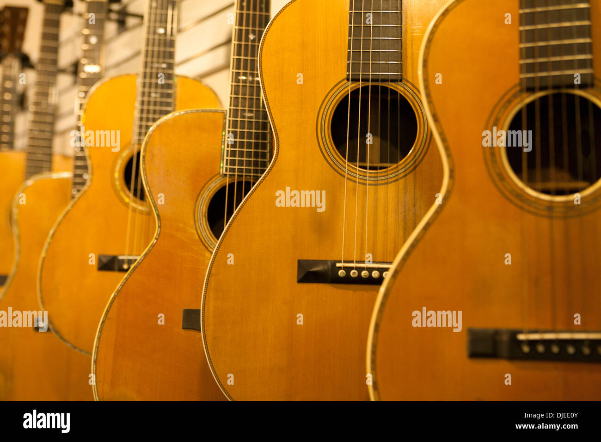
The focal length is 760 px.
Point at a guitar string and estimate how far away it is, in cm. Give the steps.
Location: (524, 178)
Edge pixels: (524, 0), (524, 332)
Size in pixels = 332 - 0 = 332 px
True size ≈ 30.6 cm
Depth = focal length · true size / size in pixels = 760 · 30.6 / 332 = 70.0 cm
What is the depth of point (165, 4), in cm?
114.6
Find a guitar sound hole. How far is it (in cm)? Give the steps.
Location: (377, 123)
Edge pixels: (332, 139), (414, 115)
Size in pixels = √((414 - 332)² + (139 - 115)²) = 85 px
True size ≈ 9.6 cm
Depth = focal length · true size / size in pixels = 760 · 9.6 / 85 = 85.8 cm
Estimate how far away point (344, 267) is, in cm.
80.3
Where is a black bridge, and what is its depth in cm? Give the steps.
Location: (340, 272)
Edge pixels: (297, 271), (388, 273)
Size in pixels = √((388 - 297)² + (273 - 271)²) = 91 px
True size ≈ 9.5 cm
Depth = focal length · true size / size in pixels = 760 · 9.5 / 91 = 79.3 cm
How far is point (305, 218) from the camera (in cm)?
81.3
